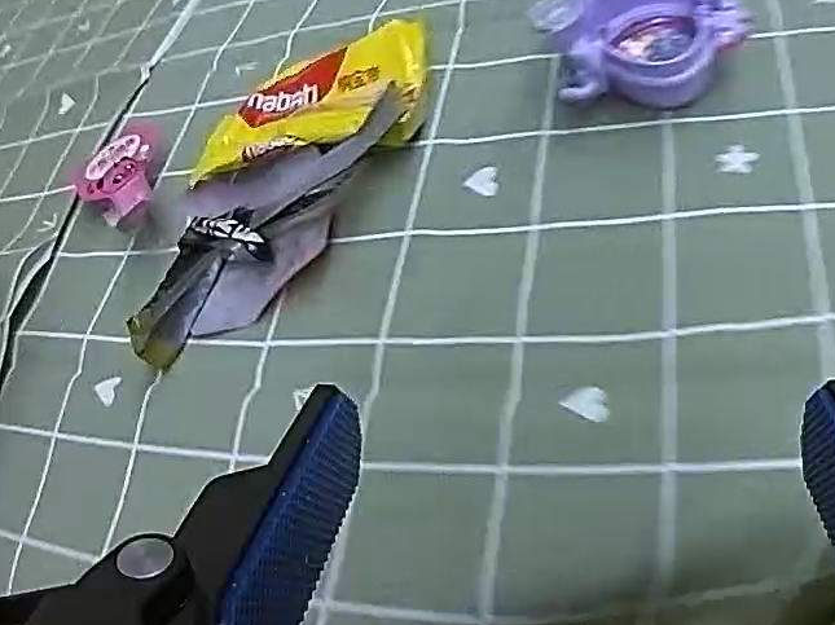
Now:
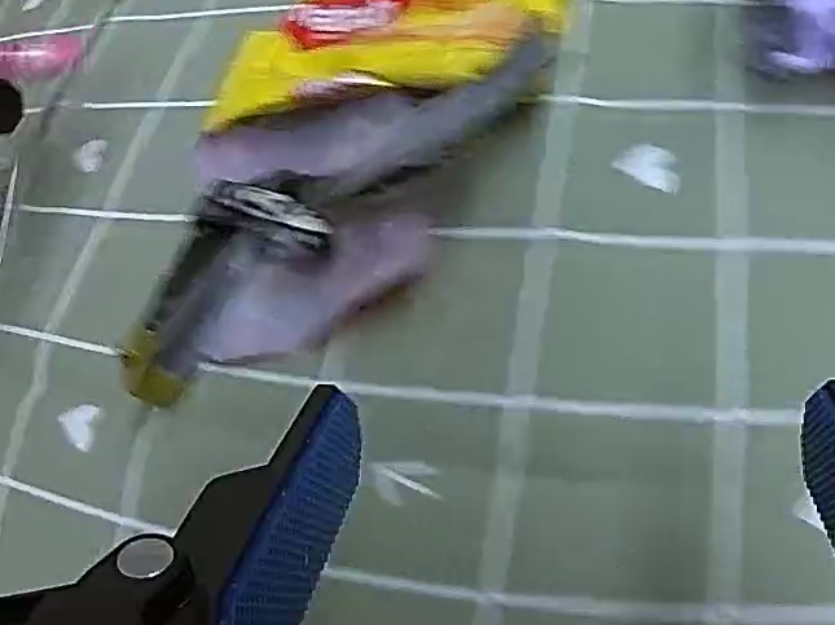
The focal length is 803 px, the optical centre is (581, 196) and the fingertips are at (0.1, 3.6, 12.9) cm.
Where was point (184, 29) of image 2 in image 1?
[180, 119]
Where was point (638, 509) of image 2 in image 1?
[456, 403]
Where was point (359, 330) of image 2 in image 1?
[288, 306]
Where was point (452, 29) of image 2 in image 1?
[352, 100]
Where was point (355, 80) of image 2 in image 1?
[284, 142]
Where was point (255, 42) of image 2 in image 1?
[225, 123]
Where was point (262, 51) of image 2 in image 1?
[228, 129]
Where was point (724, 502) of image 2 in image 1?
[515, 396]
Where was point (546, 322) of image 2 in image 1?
[400, 289]
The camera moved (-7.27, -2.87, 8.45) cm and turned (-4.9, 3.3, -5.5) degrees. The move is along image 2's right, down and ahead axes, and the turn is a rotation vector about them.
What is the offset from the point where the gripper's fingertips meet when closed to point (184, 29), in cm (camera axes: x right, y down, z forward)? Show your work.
In image 1: (180, 119)
Lens distortion: too large to triangulate
Depth ≈ 28.3 cm
Right of the camera ≈ -15.6 cm
Down from the camera ≈ -6.6 cm
From the fingertips = (right, down, depth) − fingertips = (-15.6, -6.6, 28.3) − (0.1, 3.6, 12.9) = (-15.7, -10.2, 15.4) cm
Between the fingers? no
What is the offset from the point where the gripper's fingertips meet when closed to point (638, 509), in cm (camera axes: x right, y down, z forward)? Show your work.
In image 1: (456, 403)
Lens distortion: large, but it mostly cancels out here
Corrected for the turn = (456, 403) rotated by (4.9, -3.3, 5.5) degrees = (395, 318)
Disparity in x = 395 − 638 = -243 px
Pixels from centre = 395 − 581 = -186 px
Depth = (focal length × move right − pixels from centre × move ahead) / disparity = (803 × (-7.27) − (-186) × 8.45) / (-243) = (-5837.81 − (-1571.7)) / (-243) = -4266.11 / (-243) = 17.6 cm
Right of the camera ≈ 1.3 cm
Down from the camera ≈ 7.3 cm
From the fingertips = (right, down, depth) − fingertips = (1.3, 7.3, 17.6) − (0.1, 3.6, 12.9) = (1.2, 3.7, 4.7) cm
Between the fingers? no
